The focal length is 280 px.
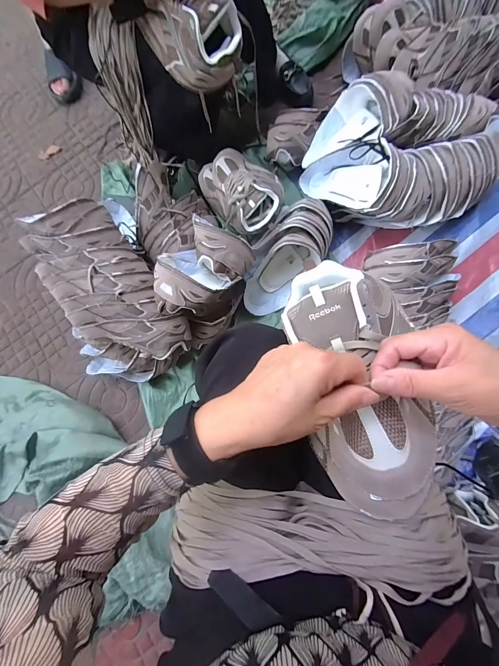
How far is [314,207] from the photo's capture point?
2.442ft

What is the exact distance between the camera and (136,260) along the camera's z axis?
2.246 ft

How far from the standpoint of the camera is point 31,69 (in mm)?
1045

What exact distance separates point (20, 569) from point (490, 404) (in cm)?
34.6

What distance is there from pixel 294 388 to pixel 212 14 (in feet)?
2.35

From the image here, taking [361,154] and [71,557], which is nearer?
[71,557]

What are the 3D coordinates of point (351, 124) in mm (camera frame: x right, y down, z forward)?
(282, -573, 774)

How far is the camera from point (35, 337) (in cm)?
93.2

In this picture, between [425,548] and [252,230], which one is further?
[252,230]

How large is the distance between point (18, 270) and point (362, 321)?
116.7 cm

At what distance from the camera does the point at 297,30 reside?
94.9 centimetres

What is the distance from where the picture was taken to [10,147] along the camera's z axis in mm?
1050

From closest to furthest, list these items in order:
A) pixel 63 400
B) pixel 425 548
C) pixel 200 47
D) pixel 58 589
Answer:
pixel 58 589
pixel 425 548
pixel 200 47
pixel 63 400

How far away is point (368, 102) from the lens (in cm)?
75.8

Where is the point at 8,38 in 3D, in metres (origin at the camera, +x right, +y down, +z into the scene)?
(-0.948, -1.155, 1.104)

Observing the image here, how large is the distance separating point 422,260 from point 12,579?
0.81 metres

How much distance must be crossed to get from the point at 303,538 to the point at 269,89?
1173 mm

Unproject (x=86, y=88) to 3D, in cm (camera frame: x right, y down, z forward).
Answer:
(-61.1, -91.4, 105.3)

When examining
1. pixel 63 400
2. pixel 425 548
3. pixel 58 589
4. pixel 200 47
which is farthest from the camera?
pixel 63 400

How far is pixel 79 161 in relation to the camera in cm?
102.2

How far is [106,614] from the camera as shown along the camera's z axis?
0.66 meters

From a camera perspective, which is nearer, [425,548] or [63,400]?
[425,548]

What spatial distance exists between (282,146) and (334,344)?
29.65 inches
